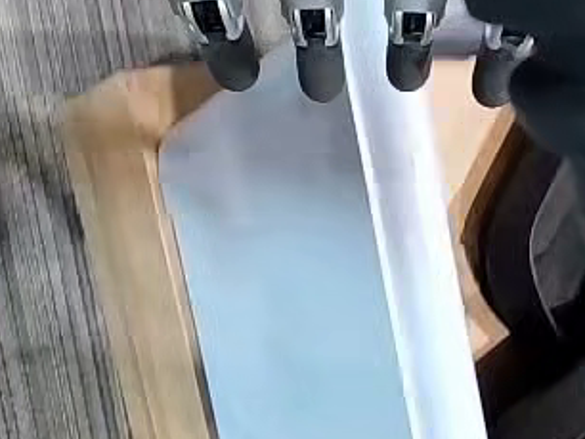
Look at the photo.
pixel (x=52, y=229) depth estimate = 57.2 centimetres.
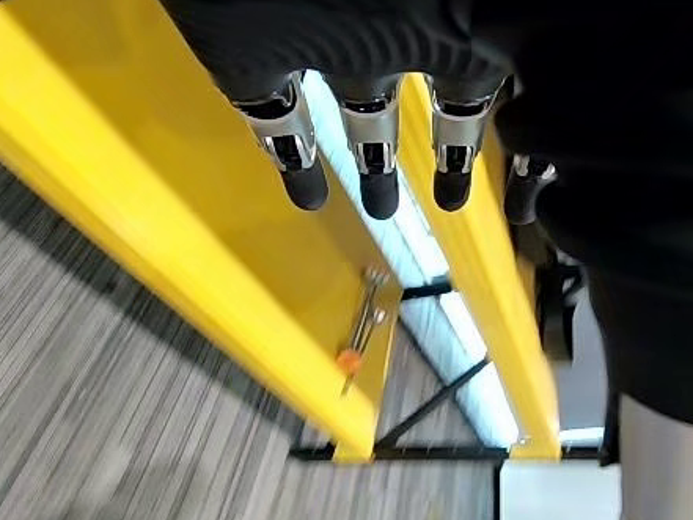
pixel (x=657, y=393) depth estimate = 5.8 centimetres.
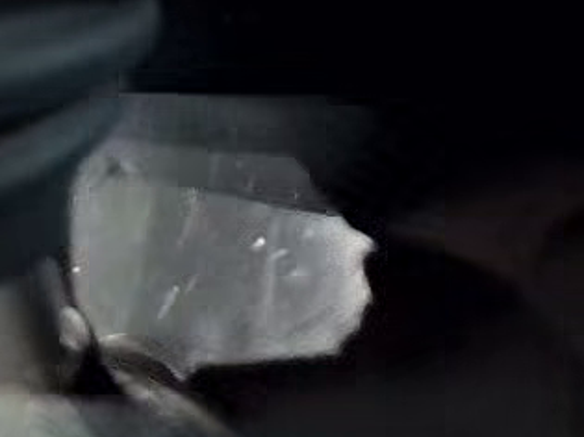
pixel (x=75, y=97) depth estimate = 7.8 centimetres.
